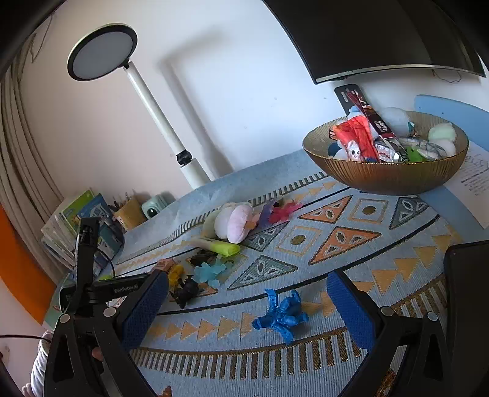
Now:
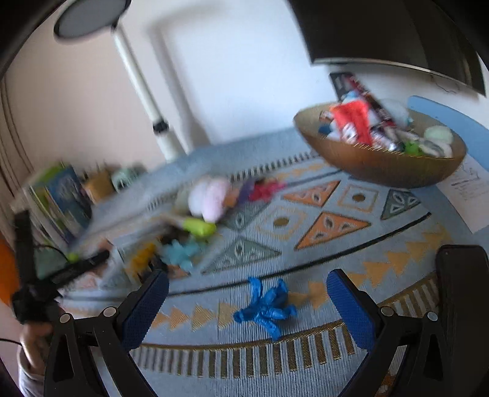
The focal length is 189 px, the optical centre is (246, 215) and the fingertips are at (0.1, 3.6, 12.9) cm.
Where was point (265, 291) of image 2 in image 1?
[280, 301]
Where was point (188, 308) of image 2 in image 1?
[215, 320]
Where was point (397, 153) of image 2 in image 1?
[398, 163]
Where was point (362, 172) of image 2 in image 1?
[369, 185]
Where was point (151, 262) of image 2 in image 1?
[182, 281]
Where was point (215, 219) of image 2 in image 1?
[238, 240]
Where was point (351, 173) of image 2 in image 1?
[359, 188]
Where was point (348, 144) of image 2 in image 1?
[352, 161]
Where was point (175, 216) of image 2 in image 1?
[203, 240]
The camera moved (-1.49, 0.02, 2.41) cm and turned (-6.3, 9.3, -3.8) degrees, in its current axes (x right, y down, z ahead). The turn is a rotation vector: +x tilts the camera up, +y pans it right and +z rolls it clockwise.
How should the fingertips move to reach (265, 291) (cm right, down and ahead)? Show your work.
In image 1: (280, 301)
Lens distortion: too large to triangulate
Depth ≈ 15.9 cm
Right of the camera ≈ 1.7 cm
Down from the camera ≈ 6.9 cm
Offset = (right, down, depth) − fingertips = (1.7, 6.9, 15.9) − (0.1, 3.6, 12.9) = (1.6, 3.3, 3.0) cm
If I closed now, would that point be between the fingertips? no
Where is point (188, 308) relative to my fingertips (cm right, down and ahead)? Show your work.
In image 1: (215, 320)
Lens distortion: too large to triangulate
Depth ≈ 16.7 cm
Right of the camera ≈ -5.9 cm
Down from the camera ≈ 9.4 cm
Offset = (right, down, depth) − fingertips = (-5.9, 9.4, 16.7) − (0.1, 3.6, 12.9) = (-6.0, 5.8, 3.8) cm
If I closed now, would that point be between the fingertips? no
